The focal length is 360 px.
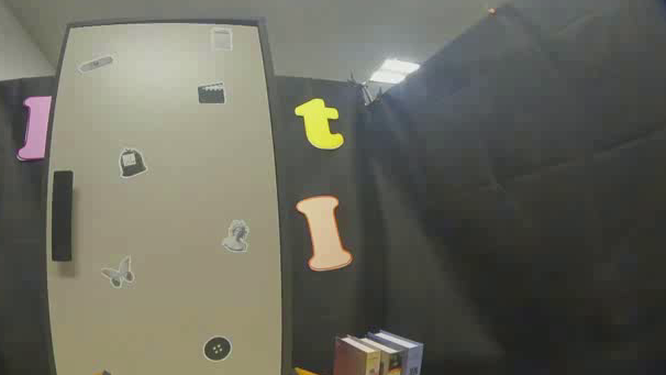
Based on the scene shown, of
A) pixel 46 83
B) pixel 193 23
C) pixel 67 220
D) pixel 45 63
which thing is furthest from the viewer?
pixel 45 63

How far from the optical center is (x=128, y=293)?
16.21 inches

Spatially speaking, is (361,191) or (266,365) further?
(361,191)

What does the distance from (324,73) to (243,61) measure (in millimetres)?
3188

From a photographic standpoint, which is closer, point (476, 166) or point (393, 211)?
point (476, 166)

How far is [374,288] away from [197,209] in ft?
3.470

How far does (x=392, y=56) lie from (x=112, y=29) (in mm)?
3200

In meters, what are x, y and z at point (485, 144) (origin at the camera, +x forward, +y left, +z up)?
(0.990, -0.459, 0.149)

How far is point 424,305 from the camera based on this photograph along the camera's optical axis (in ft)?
3.697

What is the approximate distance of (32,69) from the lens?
2.169m

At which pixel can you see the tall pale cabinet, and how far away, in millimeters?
(168,225), 460 millimeters

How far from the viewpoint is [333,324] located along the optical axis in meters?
1.388

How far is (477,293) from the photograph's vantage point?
942mm

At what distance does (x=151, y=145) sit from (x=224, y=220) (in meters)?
0.170

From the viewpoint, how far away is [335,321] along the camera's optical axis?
139.6 cm

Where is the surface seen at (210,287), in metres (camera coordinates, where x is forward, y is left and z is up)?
(0.460, 0.165, -0.160)

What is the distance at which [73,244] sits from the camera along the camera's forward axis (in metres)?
0.397

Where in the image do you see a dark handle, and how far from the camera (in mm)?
[62,217], 391 mm

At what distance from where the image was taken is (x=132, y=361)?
1.265ft
